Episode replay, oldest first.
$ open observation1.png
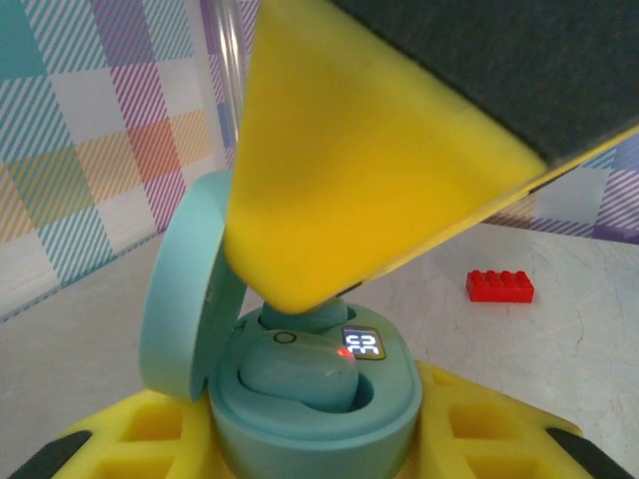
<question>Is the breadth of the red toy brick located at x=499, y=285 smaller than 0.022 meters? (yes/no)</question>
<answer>No.</answer>
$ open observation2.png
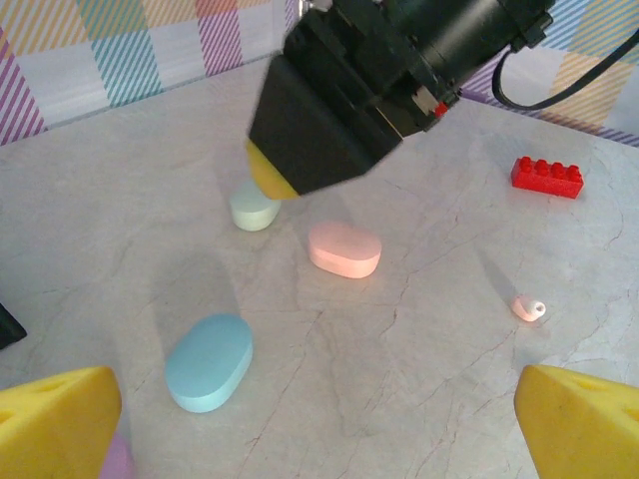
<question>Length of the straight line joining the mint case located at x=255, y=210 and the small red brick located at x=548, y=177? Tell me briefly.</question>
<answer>Straight line: 0.306 meters.</answer>
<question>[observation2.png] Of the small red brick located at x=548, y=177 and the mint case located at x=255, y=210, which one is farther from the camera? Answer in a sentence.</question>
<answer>My answer is the small red brick.</answer>
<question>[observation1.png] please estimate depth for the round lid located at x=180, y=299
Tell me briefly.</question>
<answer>Depth: 0.053 meters.</answer>
